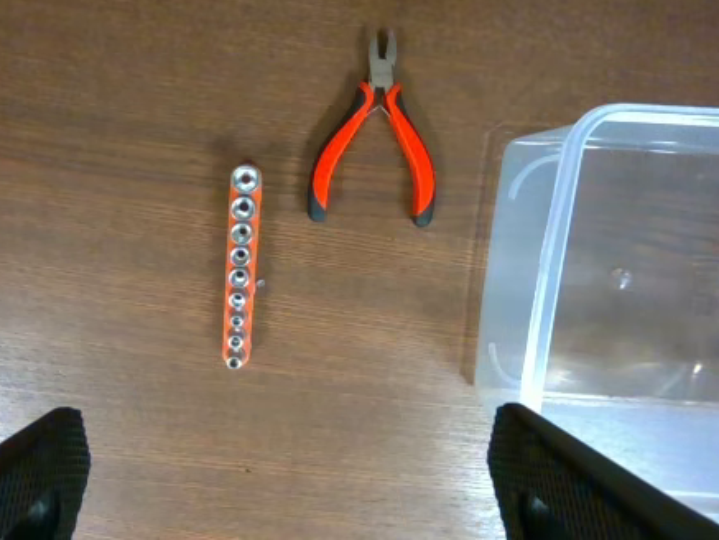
Horizontal direction the orange socket strip must be moved in the image to align with the gripper: right.
In this shot, the vertical image direction of the container @ (647, 335) with respect to the orange socket strip is down.
Since the container @ (647, 335) won't move, the orange socket strip must go to the right in the image to meet it.
